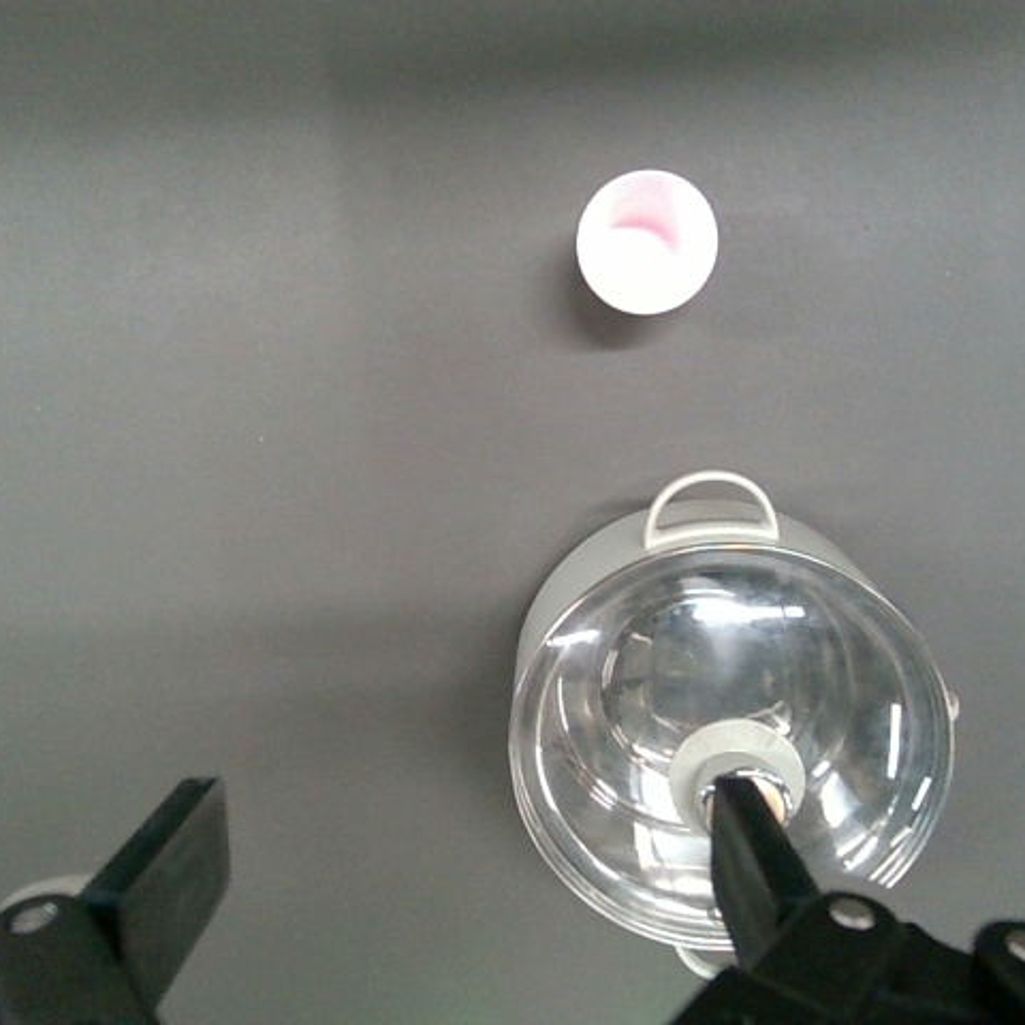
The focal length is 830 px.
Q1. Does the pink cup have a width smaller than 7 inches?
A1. yes

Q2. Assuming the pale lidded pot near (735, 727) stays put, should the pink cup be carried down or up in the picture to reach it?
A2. down

